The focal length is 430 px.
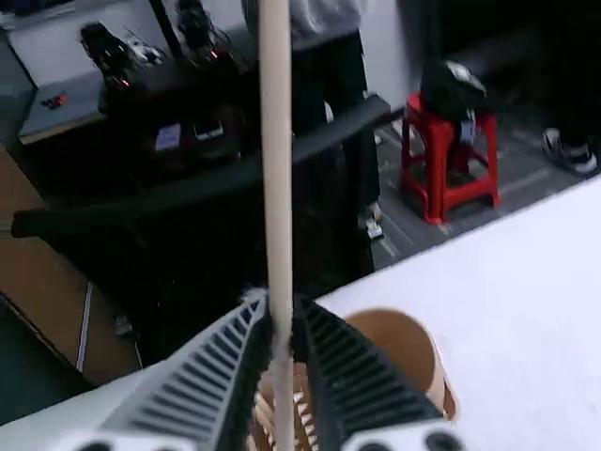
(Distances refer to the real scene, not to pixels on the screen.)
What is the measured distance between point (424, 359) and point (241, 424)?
0.674 feet

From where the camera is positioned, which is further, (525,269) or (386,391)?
(525,269)

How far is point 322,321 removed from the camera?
120mm

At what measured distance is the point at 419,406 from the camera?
0.088 meters

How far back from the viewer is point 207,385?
0.312 feet

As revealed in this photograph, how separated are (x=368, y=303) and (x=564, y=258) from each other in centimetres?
21.8

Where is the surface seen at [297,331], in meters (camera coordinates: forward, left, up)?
(0.125, -0.002, -0.032)

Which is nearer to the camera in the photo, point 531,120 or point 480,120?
point 480,120

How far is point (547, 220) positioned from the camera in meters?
0.507

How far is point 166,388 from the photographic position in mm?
94

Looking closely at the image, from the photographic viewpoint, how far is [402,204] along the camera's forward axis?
1.542 metres

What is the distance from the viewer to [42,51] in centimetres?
150.0

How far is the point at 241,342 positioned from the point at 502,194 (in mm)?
1567

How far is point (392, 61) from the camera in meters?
1.891

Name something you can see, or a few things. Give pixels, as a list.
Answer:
- upright chopstick (274, 141)

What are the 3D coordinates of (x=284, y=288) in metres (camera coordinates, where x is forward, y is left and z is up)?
(0.126, 0.002, -0.020)

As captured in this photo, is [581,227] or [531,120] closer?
[581,227]

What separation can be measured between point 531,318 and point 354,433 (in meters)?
0.412
